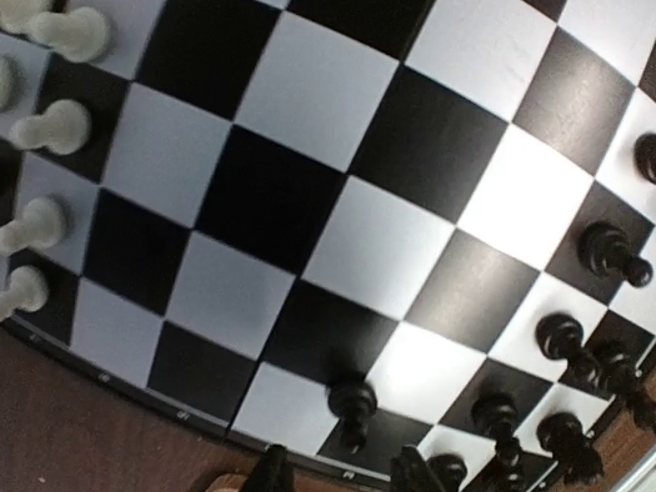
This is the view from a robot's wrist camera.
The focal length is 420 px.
lateral move to align with the black pawn located at column 605, row 254	Right by 7.5 centimetres
gripper advance to level with the black pawn located at column 605, row 254	3.2 centimetres
gripper approach distance the board located at column 352, row 156	4.2 centimetres
